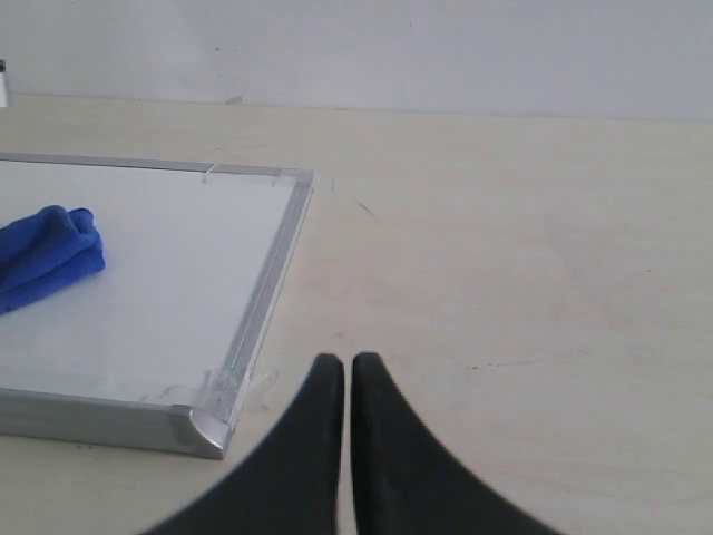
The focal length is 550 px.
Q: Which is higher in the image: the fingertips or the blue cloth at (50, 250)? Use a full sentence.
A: In the image, the blue cloth at (50, 250) appears higher than the fingertips.
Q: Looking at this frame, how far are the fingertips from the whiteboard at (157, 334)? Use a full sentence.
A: The whiteboard at (157, 334) sits 0.264m from the gripper's fingertips.
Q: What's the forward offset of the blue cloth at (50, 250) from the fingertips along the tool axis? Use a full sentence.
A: Looking down the gripper's axis, the fingertips are behind the blue cloth at (50, 250) by 0.253m.
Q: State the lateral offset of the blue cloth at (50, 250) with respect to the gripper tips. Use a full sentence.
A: The sideways correction needed to align the end effector with the blue cloth at (50, 250) is 0.204m to the left.
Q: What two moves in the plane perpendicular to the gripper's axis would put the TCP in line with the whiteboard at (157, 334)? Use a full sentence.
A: In the gripper's own frame, pointing the fingers straight at the whiteboard at (157, 334) calls for a shift of 0.123m to the left and 0.104m down.
